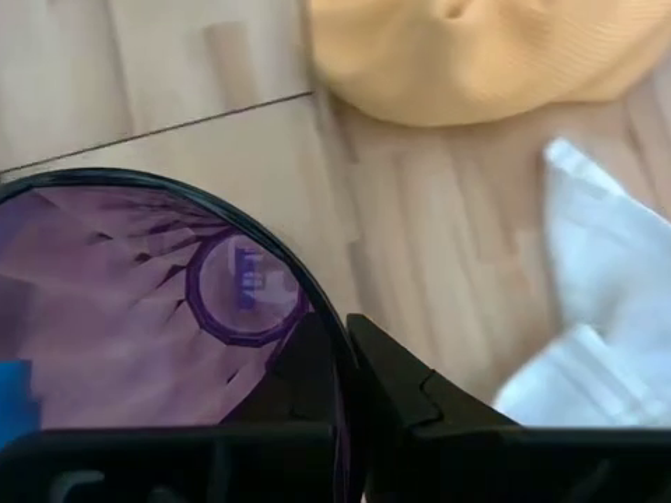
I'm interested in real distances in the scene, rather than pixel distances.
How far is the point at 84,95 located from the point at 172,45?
0.236 ft

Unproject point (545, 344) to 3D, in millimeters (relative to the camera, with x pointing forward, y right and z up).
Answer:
(288, 128, -57)

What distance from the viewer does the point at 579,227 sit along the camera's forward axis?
11.16 inches

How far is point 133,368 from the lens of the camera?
11.7cm

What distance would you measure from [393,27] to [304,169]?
0.09 meters

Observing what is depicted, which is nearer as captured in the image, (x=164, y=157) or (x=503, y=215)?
(x=164, y=157)

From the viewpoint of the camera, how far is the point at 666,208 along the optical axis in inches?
11.78

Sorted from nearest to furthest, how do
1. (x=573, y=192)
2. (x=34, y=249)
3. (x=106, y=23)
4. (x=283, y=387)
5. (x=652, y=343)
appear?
(x=283, y=387) → (x=34, y=249) → (x=652, y=343) → (x=573, y=192) → (x=106, y=23)

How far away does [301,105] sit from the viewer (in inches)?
10.66

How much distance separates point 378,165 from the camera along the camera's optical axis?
1.004 feet

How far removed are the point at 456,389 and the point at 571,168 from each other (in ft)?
0.85

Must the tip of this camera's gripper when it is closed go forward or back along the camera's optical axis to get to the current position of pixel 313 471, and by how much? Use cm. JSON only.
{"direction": "back", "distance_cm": 7.3}

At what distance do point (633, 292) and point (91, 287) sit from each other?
0.27 metres

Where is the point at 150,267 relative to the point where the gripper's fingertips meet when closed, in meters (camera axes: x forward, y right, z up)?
(0.011, -0.053, 0.015)

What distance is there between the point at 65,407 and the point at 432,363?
22.5 centimetres

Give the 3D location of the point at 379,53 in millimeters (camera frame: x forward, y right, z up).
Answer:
(261, 24, 112)

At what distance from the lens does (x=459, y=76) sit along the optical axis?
24.6 centimetres

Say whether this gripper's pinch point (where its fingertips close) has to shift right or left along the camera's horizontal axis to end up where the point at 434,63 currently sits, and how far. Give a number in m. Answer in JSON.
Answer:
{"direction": "right", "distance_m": 0.049}

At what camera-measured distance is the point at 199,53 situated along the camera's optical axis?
1.021 feet

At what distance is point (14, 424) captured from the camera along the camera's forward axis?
10.0 cm

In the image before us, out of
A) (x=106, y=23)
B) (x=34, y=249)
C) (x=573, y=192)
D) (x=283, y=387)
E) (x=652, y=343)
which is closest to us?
(x=283, y=387)

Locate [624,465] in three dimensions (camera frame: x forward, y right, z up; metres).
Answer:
(0.038, 0.023, -0.017)

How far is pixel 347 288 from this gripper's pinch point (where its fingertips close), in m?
0.16

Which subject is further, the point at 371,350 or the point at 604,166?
the point at 604,166

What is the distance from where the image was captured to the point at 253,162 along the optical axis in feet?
0.87

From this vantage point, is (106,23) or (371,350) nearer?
(371,350)

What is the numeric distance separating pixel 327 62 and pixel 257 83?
0.05 m
